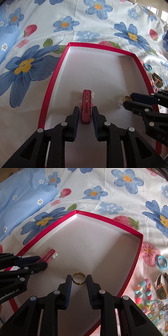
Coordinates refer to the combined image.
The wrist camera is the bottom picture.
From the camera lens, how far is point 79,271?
138mm

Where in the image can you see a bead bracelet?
(143,292)

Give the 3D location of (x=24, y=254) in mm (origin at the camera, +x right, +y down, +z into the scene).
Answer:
(-150, 5, 159)

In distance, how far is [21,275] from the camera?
3.29 inches

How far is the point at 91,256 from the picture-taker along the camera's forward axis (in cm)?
15.5

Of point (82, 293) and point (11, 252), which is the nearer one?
point (82, 293)

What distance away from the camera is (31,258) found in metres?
0.138

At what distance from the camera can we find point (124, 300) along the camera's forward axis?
6.1 centimetres

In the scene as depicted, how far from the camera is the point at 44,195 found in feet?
1.409

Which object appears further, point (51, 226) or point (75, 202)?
point (75, 202)

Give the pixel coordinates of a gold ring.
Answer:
[78, 280]

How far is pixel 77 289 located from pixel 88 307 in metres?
0.035

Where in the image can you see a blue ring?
[162, 262]

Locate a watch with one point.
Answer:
(163, 287)

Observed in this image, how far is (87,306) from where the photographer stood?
0.325ft

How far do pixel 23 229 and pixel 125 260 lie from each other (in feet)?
1.469

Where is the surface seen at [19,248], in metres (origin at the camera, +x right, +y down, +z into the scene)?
(-0.253, -0.018, 0.237)

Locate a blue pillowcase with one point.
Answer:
(15, 198)

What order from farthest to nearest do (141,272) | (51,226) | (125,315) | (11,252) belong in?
1. (11,252)
2. (51,226)
3. (141,272)
4. (125,315)

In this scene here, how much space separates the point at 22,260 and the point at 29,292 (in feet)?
0.216

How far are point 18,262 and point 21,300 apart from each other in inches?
3.25

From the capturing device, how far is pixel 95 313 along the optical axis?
0.091 m
